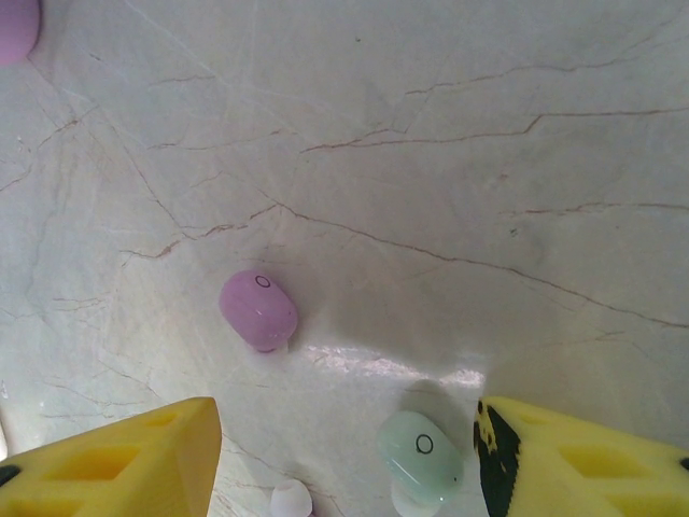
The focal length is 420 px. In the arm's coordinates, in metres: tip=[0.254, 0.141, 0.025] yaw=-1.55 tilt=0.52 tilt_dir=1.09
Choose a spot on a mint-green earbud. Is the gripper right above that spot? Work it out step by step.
Mint-green earbud: pixel (422, 460)
Where the gripper would land: (375, 385)
Offset right in the picture ≈ 0.015 m
Offset up in the picture ≈ -0.010 m
Picture right, in the arm's axes = (cos(yaw), sin(yaw)) = (cos(-1.55), sin(-1.55)) = (0.021, -1.000)
Picture up, in the arm's axes = (-sin(yaw), cos(yaw)) = (1.000, 0.021)
Move = offset right · picture right + offset up · picture up = 0.015 · (0.021, -1.000) + (-0.010) · (1.000, 0.021) = (-0.010, -0.015) m
New position = tip + move = (0.254, 0.141) + (-0.010, -0.015) = (0.244, 0.126) m
Distance to move = √((-0.010)² + (-0.015)²) = 0.018 m
Lined up (within 0.02 m)? 0.018 < 0.02, so yes
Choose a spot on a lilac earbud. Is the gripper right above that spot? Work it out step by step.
Lilac earbud: pixel (256, 307)
Where the gripper would land: (375, 385)
Offset right in the picture ≈ -0.027 m
Offset up in the picture ≈ 0.022 m
Picture right, in the arm's axes = (cos(yaw), sin(yaw)) = (cos(-1.55), sin(-1.55)) = (0.021, -1.000)
Picture up, in the arm's axes = (-sin(yaw), cos(yaw)) = (1.000, 0.021)
Move = offset right · picture right + offset up · picture up = -0.027 · (0.021, -1.000) + 0.022 · (1.000, 0.021) = (0.021, 0.027) m
New position = tip + move = (0.254, 0.141) + (0.021, 0.027) = (0.275, 0.168) m
Distance to move = √(0.021² + 0.027²) = 0.034 m
Lined up (within 0.02 m)? 0.034 ≥ 0.02, so no
